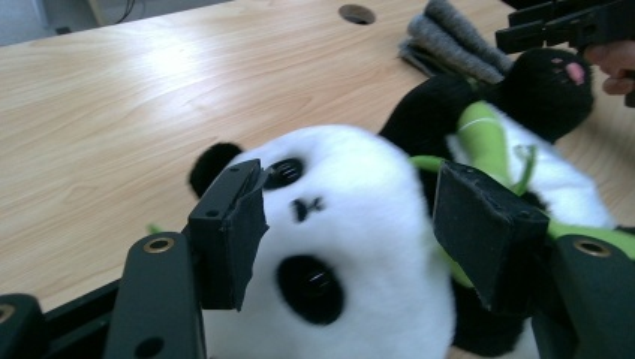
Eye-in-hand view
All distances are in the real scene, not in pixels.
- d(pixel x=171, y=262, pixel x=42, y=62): 336 mm.
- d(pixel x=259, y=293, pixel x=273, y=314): 9 mm.
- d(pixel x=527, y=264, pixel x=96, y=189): 253 mm.
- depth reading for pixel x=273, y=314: 117 mm.
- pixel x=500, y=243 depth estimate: 72 mm.
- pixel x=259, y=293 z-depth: 118 mm.
